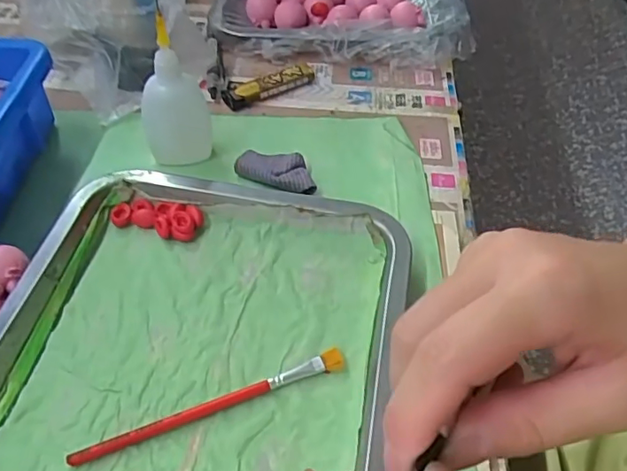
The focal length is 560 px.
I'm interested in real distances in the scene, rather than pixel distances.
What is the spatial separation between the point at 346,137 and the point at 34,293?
0.798ft

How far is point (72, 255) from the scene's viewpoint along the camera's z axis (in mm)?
332

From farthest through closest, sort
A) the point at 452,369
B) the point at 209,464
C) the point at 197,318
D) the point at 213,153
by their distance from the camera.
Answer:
the point at 213,153 > the point at 197,318 > the point at 209,464 > the point at 452,369

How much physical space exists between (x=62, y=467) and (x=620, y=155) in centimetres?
165.9

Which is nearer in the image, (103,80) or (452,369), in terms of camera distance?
(452,369)

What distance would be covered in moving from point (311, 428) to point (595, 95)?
1784mm

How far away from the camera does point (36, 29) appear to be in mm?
434

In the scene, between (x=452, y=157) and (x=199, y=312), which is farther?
(x=452, y=157)

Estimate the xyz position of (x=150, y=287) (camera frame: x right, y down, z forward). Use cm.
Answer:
(-9.6, 3.1, 33.0)

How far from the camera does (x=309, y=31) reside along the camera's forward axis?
479 mm

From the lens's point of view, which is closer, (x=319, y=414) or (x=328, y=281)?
(x=319, y=414)

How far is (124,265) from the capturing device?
0.339 metres

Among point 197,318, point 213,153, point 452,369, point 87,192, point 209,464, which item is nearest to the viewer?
point 452,369

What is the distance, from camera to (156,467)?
0.265m

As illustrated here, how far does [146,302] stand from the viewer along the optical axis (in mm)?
323

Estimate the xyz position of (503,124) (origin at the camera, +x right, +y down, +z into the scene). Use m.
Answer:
(0.547, -0.320, 1.607)

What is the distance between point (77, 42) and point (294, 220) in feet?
0.704

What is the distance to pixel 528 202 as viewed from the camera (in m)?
1.438

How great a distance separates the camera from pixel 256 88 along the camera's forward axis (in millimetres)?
452

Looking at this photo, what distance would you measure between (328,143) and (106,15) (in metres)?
0.184

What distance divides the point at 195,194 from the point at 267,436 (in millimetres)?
161

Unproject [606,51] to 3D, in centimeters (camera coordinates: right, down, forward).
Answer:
(100.1, -62.8, 190.8)

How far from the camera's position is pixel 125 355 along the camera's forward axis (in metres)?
0.303
